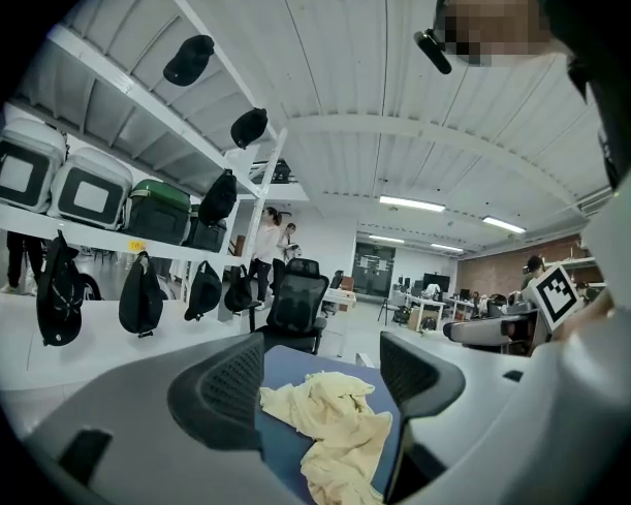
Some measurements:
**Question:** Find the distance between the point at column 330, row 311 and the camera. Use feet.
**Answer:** 12.0 feet

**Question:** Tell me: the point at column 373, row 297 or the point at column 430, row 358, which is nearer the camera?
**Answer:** the point at column 430, row 358

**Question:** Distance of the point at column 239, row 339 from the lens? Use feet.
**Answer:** 0.3 feet

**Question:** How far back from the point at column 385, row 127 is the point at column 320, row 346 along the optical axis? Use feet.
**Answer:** 1.9 feet

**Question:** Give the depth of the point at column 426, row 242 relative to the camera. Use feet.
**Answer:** 14.9 feet

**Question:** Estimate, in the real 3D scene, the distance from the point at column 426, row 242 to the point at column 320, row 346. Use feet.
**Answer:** 15.5 feet

